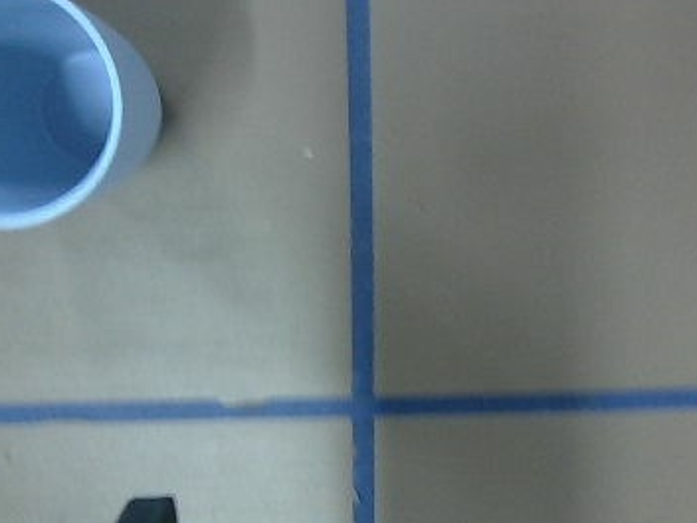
(1) Report the horizontal and vertical correction that brings the gripper in line with the cup located at (12, 107).
Solution: Left 16.6 cm; up 6.7 cm
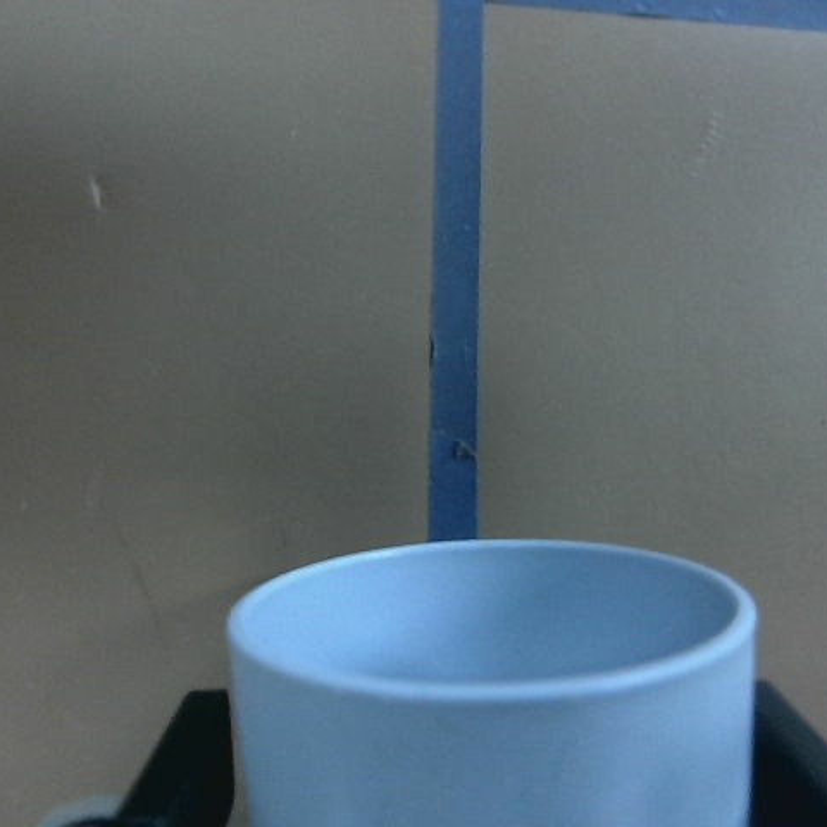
(2) Report the horizontal and vertical correction that brings the gripper in line with the cup located at (462, 690).
Solution: Left 0.5 cm; up 2.7 cm
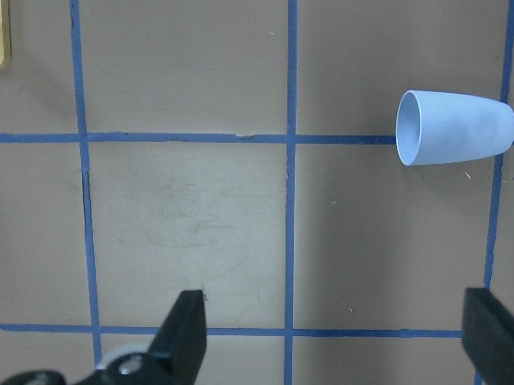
(3) Report the horizontal and vertical correction that brings the gripper in line with the cup located at (443, 126).
Solution: Right 11.8 cm; up 4.9 cm
